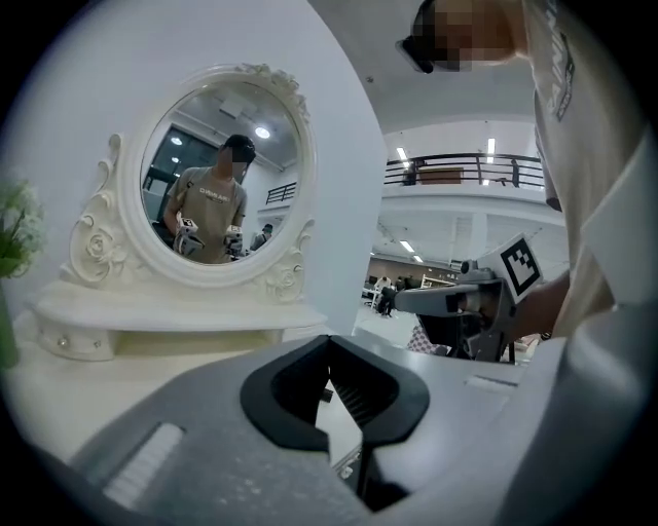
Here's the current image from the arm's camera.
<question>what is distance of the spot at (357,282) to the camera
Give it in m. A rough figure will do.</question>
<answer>About 0.97 m</answer>
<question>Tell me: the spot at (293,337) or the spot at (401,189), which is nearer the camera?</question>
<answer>The spot at (293,337)</answer>
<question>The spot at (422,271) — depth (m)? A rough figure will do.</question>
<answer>About 5.17 m</answer>
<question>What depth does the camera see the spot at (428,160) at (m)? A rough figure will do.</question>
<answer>About 2.90 m</answer>
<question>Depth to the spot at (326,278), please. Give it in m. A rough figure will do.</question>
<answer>About 0.71 m</answer>
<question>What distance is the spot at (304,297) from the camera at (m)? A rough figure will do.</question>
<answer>About 0.61 m</answer>
